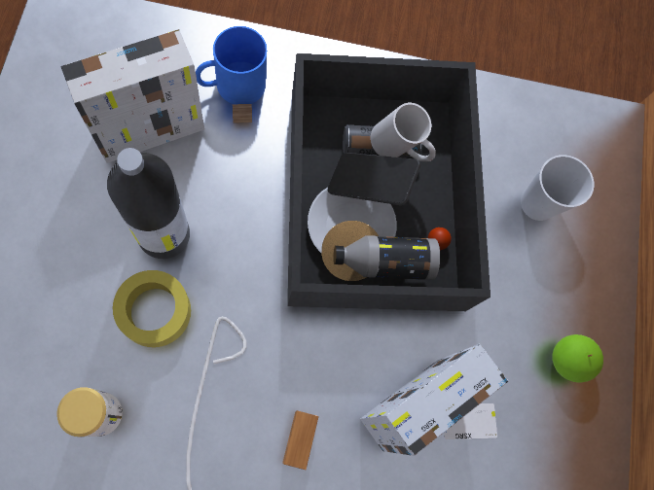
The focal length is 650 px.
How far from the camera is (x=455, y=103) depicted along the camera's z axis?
1.16 m

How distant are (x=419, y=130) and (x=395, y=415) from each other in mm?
469

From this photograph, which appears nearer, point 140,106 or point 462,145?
point 140,106

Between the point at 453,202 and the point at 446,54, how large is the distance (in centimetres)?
115.1

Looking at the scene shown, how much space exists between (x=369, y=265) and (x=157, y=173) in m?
0.35

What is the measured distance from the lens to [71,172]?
1.10 metres

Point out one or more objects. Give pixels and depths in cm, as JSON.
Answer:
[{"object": "box", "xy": [137, 94], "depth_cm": 95.1}, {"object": "phone", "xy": [375, 178], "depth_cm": 105.3}, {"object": "bottle", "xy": [149, 202], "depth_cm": 84.2}, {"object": "mug", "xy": [409, 126], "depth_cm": 109.2}]

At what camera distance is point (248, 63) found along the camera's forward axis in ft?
3.89

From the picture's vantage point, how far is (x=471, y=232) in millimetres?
1049

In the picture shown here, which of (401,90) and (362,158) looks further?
(401,90)

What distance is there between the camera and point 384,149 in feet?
3.51

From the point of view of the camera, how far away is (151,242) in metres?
0.98

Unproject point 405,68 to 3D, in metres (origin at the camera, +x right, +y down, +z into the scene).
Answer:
(0.131, -0.295, 1.094)

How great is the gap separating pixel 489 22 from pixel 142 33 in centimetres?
139.2

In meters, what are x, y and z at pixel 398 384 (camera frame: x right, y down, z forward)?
(0.115, 0.226, 1.058)

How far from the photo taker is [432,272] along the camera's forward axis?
102.2 cm

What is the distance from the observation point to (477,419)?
3.462 ft
